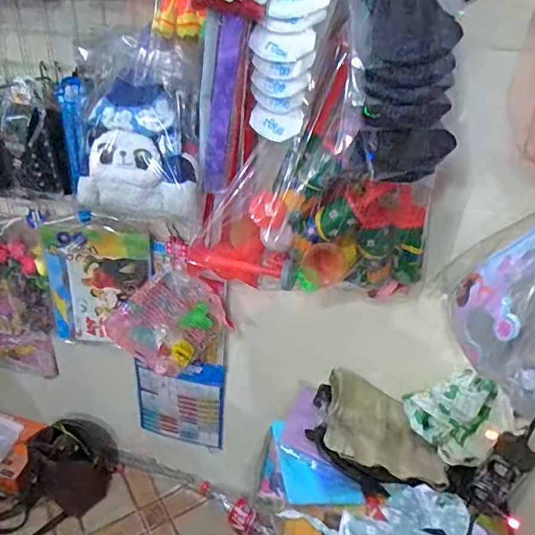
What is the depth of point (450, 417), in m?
0.911
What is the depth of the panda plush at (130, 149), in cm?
78.4
